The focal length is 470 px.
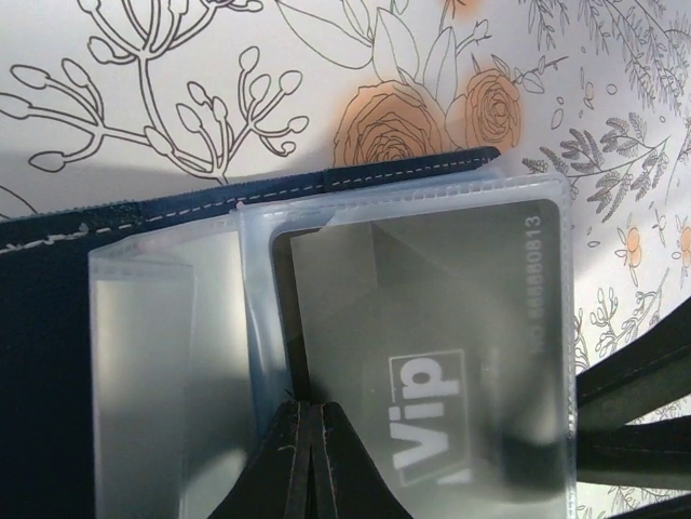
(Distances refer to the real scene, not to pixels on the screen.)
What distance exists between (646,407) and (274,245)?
0.278 feet

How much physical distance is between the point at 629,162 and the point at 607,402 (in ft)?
0.42

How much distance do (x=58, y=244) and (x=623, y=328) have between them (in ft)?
0.69

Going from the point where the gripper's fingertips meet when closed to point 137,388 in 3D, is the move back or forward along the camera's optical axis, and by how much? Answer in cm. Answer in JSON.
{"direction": "back", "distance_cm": 2.1}

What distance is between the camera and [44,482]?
0.220 ft

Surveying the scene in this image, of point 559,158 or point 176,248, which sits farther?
point 559,158

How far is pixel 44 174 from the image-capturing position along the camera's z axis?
6.8cm

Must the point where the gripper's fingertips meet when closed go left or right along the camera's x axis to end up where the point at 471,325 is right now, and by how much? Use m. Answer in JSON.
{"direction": "right", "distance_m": 0.032}

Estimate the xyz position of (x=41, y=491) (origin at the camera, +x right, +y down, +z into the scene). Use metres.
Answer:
(-0.046, 0.035, 0.067)

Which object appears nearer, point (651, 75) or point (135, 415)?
point (135, 415)

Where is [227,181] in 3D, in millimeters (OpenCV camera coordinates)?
(-23, -15, 87)

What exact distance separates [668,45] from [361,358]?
20.5 centimetres

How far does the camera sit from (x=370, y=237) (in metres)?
0.09

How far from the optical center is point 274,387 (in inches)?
3.53

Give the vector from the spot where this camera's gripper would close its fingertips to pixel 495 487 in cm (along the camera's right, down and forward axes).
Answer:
(3.8, 1.4, 0.6)

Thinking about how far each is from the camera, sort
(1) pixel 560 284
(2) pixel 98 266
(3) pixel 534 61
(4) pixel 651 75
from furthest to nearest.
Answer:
(4) pixel 651 75
(3) pixel 534 61
(1) pixel 560 284
(2) pixel 98 266

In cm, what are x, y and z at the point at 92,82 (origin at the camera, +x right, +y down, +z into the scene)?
(-4.1, -2.8, 7.1)

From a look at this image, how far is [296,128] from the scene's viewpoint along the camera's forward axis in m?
0.10

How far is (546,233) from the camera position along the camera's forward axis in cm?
9.1

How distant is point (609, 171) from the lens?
0.18 m

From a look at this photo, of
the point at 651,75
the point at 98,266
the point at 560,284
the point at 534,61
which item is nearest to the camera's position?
the point at 98,266

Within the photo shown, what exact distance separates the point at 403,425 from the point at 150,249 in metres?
0.06

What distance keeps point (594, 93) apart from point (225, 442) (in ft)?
0.55

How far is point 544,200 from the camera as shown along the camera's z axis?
90mm

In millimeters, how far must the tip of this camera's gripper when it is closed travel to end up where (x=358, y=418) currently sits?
10

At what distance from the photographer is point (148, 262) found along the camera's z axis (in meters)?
0.07
